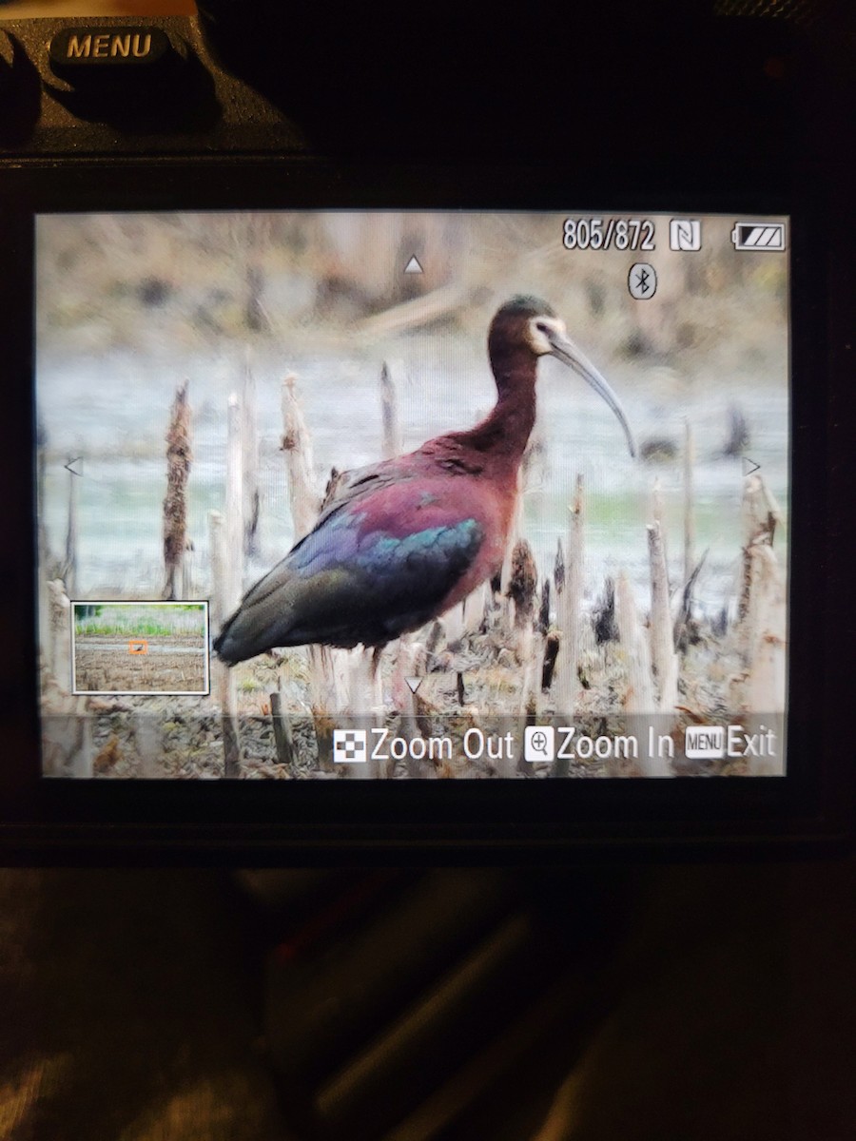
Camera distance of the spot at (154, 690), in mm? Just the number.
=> 66
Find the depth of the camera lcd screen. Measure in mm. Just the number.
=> 66
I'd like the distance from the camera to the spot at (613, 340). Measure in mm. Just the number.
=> 65
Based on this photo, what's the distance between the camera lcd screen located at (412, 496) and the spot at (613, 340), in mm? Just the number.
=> 21
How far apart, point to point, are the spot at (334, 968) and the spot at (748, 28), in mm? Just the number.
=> 84
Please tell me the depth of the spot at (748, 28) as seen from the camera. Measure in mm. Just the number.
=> 64
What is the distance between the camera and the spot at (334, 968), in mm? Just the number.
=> 67
